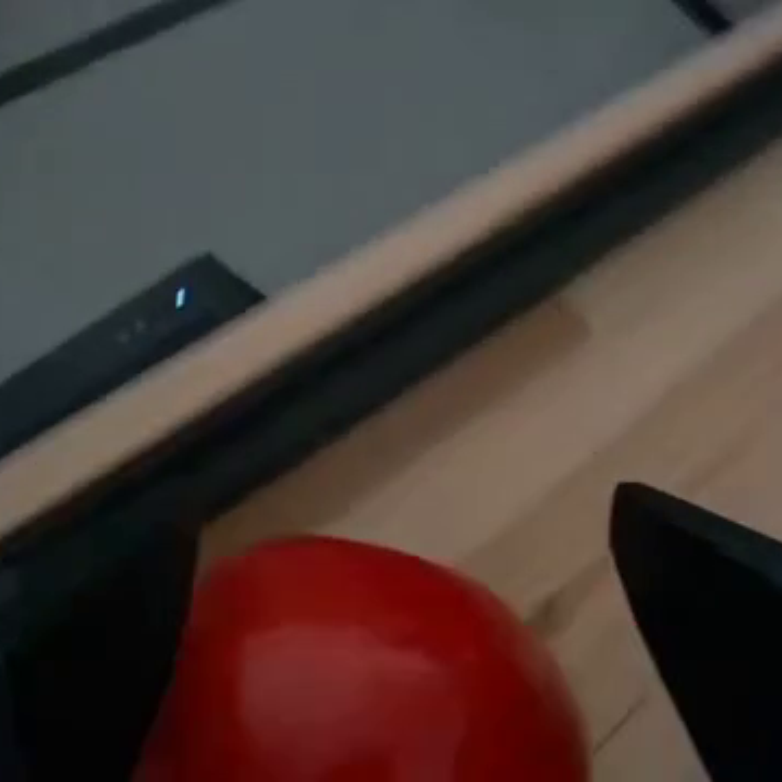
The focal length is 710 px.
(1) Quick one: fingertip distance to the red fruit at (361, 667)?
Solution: 3 cm
